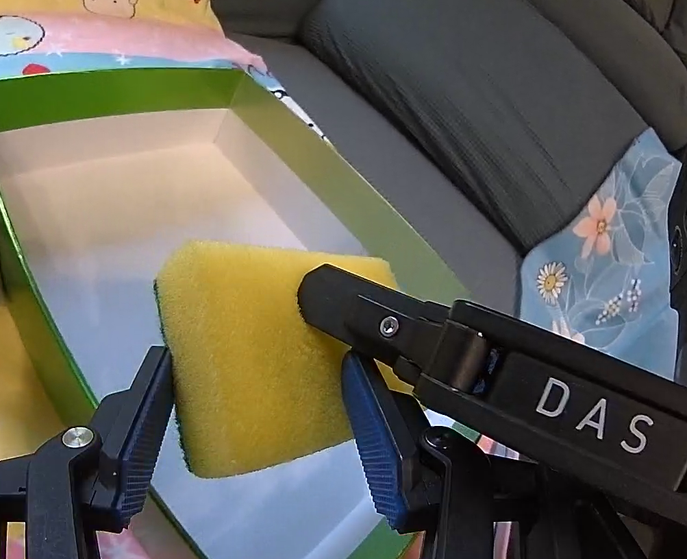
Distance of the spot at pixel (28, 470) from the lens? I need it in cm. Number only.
5.5
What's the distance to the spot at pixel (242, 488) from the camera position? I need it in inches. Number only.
6.7
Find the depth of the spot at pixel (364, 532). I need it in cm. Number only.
18.7
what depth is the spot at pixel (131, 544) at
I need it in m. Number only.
0.128
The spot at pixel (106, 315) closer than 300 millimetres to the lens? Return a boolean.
true
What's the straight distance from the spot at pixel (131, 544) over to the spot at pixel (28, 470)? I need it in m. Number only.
0.104
